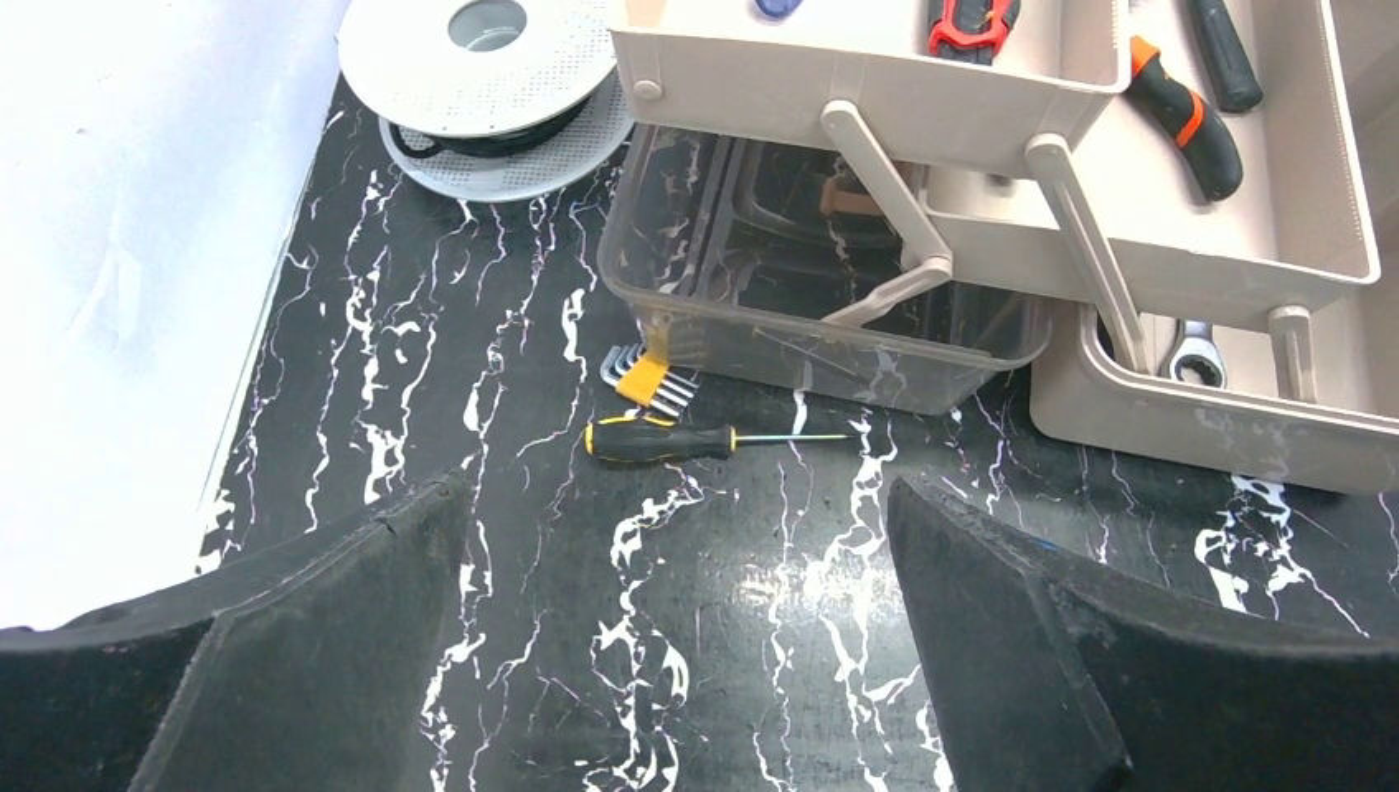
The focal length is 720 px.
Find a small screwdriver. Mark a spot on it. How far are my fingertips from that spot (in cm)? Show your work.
Where the fingertips would meet: pixel (675, 488), depth ~ 14.9 cm
Small screwdriver: pixel (624, 438), depth ~ 40.0 cm
Forward = object depth - fingertip depth = 40.0 - 14.9 = 25.1 cm
Right of the fingertips ~ -3.2 cm
Down from the fingertips ~ 0.2 cm
Straight-line distance = sqrt(forward**2 + right**2 + down**2) = sqrt(25.1**2 + (-3.2)**2 + 0.2**2) = 25.3 cm
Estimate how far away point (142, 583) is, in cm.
39.3
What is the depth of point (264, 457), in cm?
43.0
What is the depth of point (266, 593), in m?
0.082
